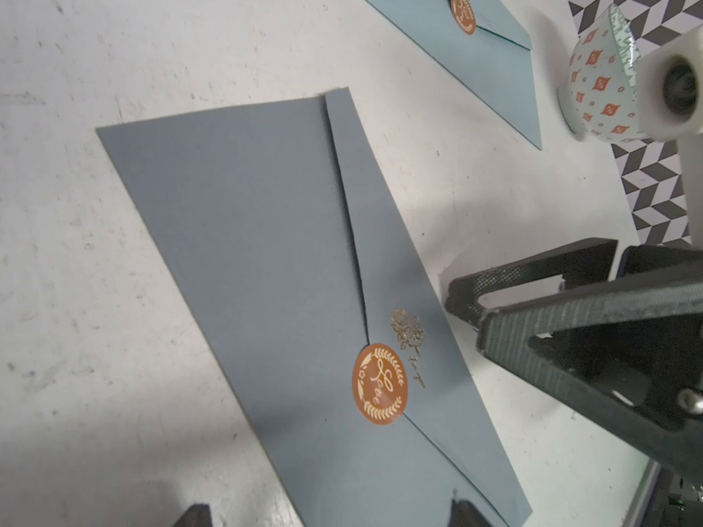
To move the view from the round orange seal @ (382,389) over to the envelope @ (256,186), should the frame pan right or left?
(A) right (B) left
Answer: (B)
Which way do you tap the round orange seal, right or left in this view, to open the gap between it and the envelope?
(A) right (B) left
Answer: (A)
Which of the envelope or the round orange seal sits with a smaller gap to the image's upper border?
(A) the round orange seal (B) the envelope
Answer: (B)
